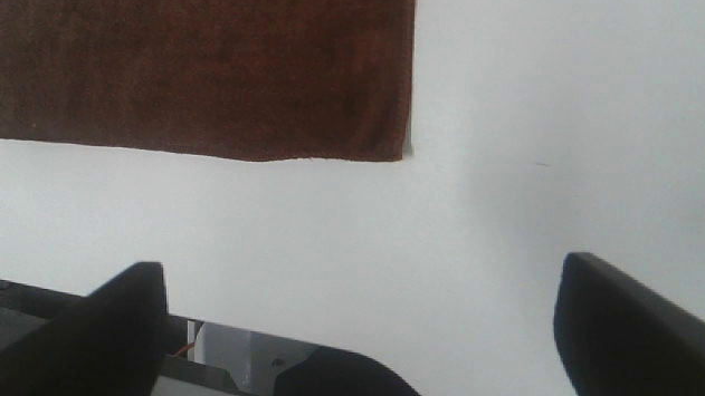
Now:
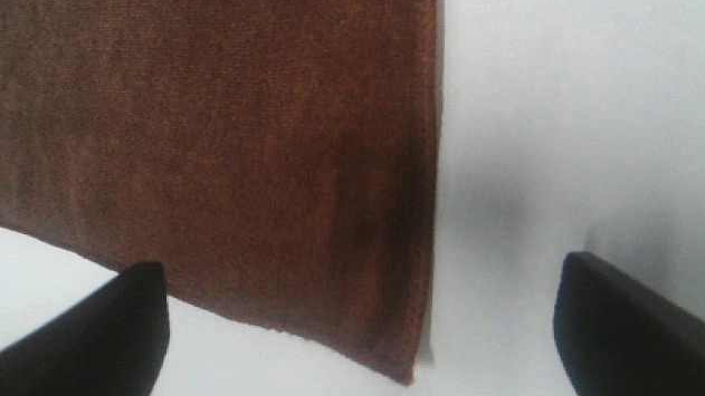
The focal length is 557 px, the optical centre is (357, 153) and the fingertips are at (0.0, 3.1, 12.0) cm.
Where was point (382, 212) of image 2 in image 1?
[380, 58]
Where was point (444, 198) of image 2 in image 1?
[419, 43]
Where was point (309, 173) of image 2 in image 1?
[329, 42]
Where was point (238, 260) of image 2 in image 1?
[272, 117]
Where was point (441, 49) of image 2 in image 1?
out of view
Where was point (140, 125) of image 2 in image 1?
[194, 32]
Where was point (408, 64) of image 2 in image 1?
out of view
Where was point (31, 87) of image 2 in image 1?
[92, 19]
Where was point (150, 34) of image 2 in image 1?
out of view
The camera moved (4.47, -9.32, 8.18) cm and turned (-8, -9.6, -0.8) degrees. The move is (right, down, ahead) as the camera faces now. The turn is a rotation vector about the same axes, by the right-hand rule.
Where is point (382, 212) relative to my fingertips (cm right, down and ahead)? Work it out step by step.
Match in image 1: (380, 58)
Lens distortion: small
Without the rotation = (380, 58) rotated by (8, 9.6, 0.8) degrees = (480, -27)
Parallax in y = -27 - 212 = -239 px
Pixels from centre = -27 - 153 = -180 px
Depth = (focal length * move down - pixels from centre * move ahead) / parallax = (557 * (-9.32) - (-180) * 8.18) / (-239) = (-5191.24 - (-1472.4)) / (-239) = -3718.84 / (-239) = 15.6 cm
Right of the camera = (x - centre x) * depth / focal length = (382 - 357) * 15.6 / 557 = 0.7 cm
Down from the camera = (y - centre y) * depth / focal length = (212 - 153) * 15.6 / 557 = 1.7 cm
Offset = (right, down, depth) - fingertips = (0.7, 1.7, 15.6) - (0.0, 3.1, 12.0) = (0.7, -1.4, 3.6) cm
Between the fingers? no
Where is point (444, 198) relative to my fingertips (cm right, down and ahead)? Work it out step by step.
Match in image 1: (419, 43)
Lens distortion: small
Without the rotation = (419, 43) rotated by (8, 9.6, 0.8) degrees = (523, -45)
Parallax in y = -45 - 198 = -243 px
Pixels from centre = -45 - 153 = -198 px
Depth = (focal length * move down - pixels from centre * move ahead) / parallax = (557 * (-9.32) - (-198) * 8.18) / (-243) = (-5191.24 - (-1619.64)) / (-243) = -3571.6 / (-243) = 14.7 cm
Right of the camera = (x - centre x) * depth / focal length = (444 - 357) * 14.7 / 557 = 2.3 cm
Down from the camera = (y - centre y) * depth / focal length = (198 - 153) * 14.7 / 557 = 1.2 cm
Offset = (right, down, depth) - fingertips = (2.3, 1.2, 14.7) - (0.0, 3.1, 12.0) = (2.3, -1.9, 2.7) cm
Between the fingers? no
